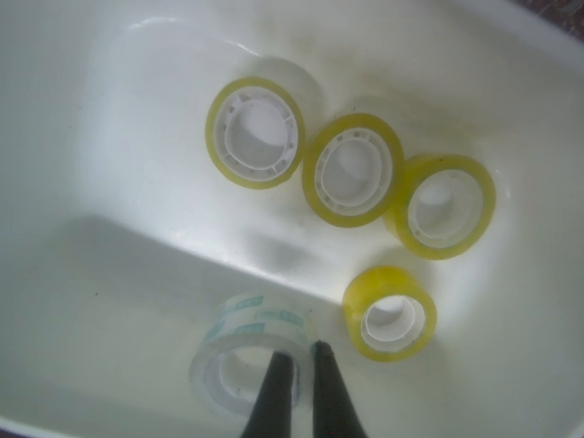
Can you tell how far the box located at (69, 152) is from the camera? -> 11.3 centimeters
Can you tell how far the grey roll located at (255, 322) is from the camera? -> 8.5 centimeters
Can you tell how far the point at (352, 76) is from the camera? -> 10.9 centimeters
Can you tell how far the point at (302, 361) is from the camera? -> 8.5 centimeters
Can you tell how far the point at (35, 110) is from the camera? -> 9.5 centimeters
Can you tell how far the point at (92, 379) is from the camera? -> 10.5 centimeters
